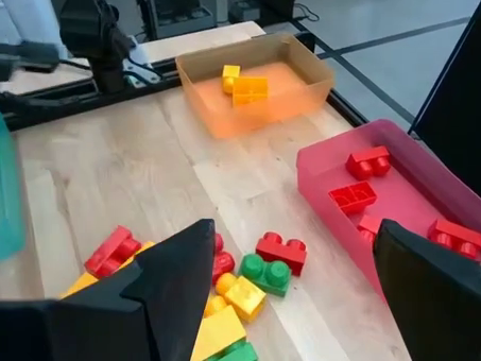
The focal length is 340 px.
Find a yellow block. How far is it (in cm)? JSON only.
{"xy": [243, 295], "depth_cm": 39.2}
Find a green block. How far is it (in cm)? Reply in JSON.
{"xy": [269, 275], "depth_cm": 40.7}
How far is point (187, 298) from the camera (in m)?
0.078
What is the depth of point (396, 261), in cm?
8.9
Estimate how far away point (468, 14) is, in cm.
293.3
